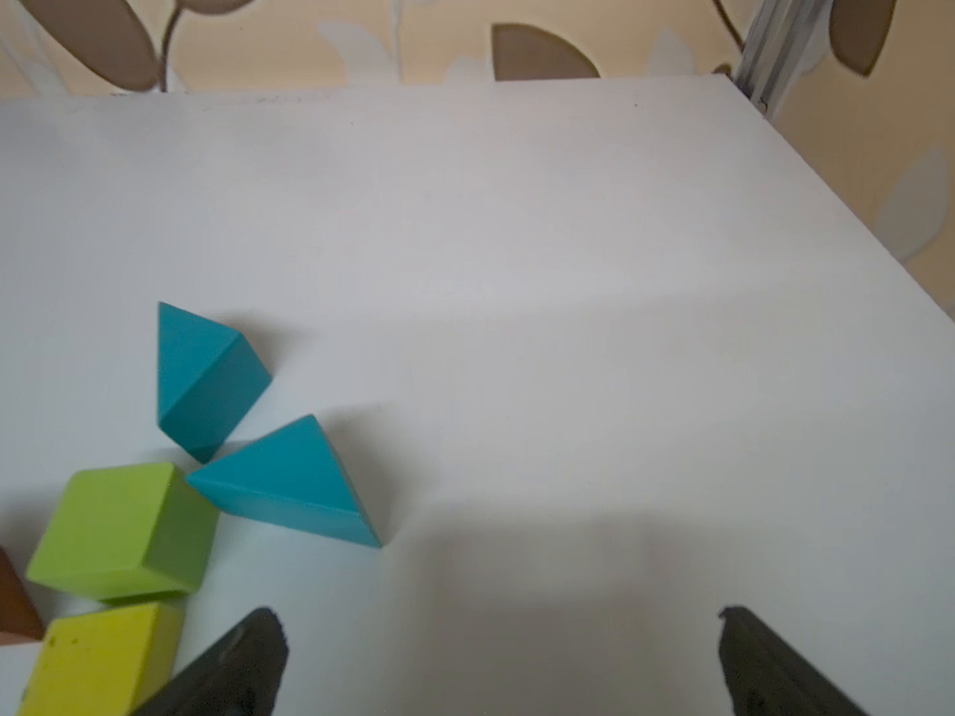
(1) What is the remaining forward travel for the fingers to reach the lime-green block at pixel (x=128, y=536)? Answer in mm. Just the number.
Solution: 34
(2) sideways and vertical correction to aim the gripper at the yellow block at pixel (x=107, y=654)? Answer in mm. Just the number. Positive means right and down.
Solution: (-113, 34)
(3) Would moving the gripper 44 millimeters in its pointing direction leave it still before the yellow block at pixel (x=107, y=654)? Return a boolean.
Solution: false
